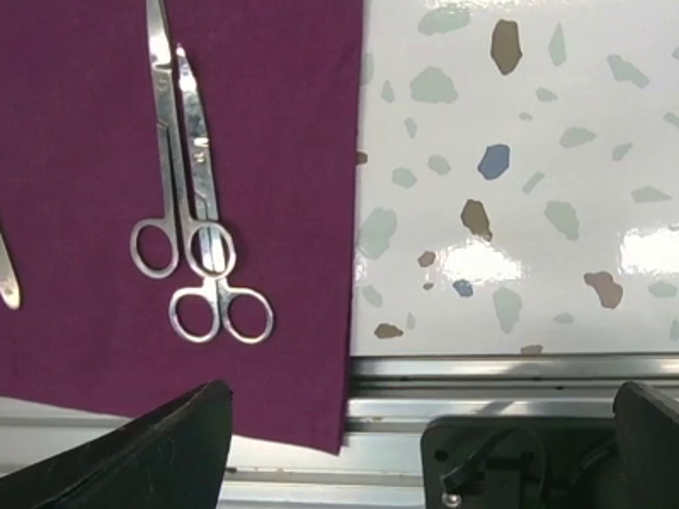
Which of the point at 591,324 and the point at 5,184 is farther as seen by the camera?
the point at 5,184

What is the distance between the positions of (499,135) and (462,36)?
42 mm

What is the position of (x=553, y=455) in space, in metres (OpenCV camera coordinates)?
(0.098, 0.092, 0.291)

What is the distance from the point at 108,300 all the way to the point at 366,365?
0.442ft

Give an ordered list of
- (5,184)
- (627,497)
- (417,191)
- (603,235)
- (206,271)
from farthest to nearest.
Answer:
(5,184)
(206,271)
(417,191)
(603,235)
(627,497)

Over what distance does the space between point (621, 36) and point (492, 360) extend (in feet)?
0.479

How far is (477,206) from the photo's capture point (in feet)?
0.941

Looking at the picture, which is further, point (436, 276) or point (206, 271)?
point (206, 271)

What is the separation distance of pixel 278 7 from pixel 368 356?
158mm

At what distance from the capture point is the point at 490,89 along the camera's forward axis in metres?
0.276

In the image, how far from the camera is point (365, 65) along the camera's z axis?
28.9cm

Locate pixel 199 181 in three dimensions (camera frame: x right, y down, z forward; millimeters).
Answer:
(-62, -32, 319)

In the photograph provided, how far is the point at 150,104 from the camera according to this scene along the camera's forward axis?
0.321 m

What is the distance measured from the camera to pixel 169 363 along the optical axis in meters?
0.348

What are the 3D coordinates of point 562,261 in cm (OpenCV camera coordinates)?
(9.6, 0.3, 28.1)

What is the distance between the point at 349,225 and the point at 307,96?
58 millimetres

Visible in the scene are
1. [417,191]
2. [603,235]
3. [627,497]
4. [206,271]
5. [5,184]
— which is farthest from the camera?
[5,184]

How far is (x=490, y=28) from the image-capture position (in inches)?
10.66

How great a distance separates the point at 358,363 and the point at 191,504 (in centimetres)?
20.0

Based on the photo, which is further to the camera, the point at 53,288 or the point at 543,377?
the point at 53,288

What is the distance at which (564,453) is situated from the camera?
0.945 ft

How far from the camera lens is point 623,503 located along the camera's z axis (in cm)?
23.7

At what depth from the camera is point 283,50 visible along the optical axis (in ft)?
0.974
